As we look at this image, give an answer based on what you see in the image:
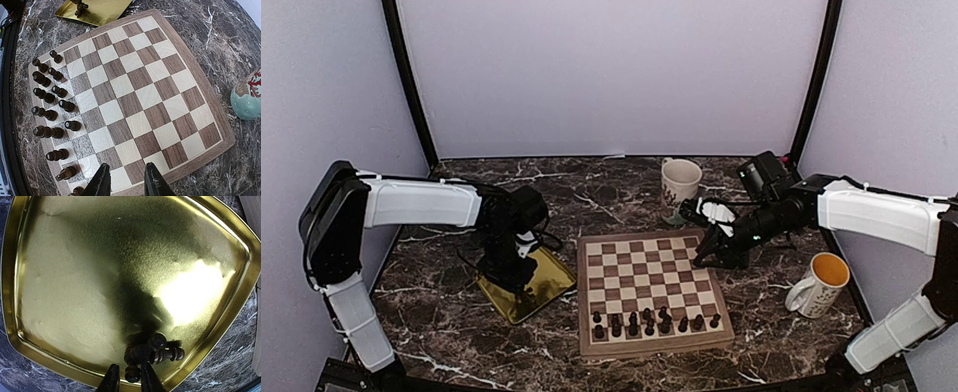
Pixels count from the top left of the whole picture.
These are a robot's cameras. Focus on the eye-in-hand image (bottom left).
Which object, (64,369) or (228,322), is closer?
(228,322)

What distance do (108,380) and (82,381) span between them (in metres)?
0.070

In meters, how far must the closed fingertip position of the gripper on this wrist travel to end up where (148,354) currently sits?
0.018

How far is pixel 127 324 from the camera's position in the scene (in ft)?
0.326

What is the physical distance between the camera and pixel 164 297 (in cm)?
9.1

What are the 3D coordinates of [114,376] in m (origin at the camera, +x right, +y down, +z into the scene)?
(-0.007, 0.047, 0.071)

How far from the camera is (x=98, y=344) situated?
4.26 inches

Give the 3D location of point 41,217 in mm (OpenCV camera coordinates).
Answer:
(-57, -52, 72)

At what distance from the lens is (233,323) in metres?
0.101

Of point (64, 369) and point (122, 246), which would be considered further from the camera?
point (64, 369)

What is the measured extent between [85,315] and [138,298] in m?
0.041

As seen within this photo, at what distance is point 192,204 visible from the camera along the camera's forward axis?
67 millimetres

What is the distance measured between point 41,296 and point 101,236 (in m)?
0.064

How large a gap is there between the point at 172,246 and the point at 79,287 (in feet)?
0.213

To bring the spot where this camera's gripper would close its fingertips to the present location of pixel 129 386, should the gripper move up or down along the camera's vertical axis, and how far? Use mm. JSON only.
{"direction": "down", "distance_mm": 42}

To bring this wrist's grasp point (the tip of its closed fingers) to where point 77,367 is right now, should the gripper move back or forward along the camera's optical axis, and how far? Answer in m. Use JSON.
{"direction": "forward", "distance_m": 0.029}

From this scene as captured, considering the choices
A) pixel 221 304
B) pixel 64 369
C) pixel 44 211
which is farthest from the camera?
pixel 64 369

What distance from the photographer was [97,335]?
4.11 inches

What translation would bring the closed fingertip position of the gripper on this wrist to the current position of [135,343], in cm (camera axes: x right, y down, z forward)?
(0.5, -1.6, 1.3)

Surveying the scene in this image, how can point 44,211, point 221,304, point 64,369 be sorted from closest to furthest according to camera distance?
point 44,211, point 221,304, point 64,369

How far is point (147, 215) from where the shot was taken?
2.82 inches

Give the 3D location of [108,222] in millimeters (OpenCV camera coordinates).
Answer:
(-11, -42, 74)

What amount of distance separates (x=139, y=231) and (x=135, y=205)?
1.6 centimetres

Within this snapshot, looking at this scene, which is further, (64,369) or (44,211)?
(64,369)

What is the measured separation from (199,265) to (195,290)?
18mm

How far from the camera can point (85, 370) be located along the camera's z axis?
0.402 feet

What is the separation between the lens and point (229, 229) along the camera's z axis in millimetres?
70
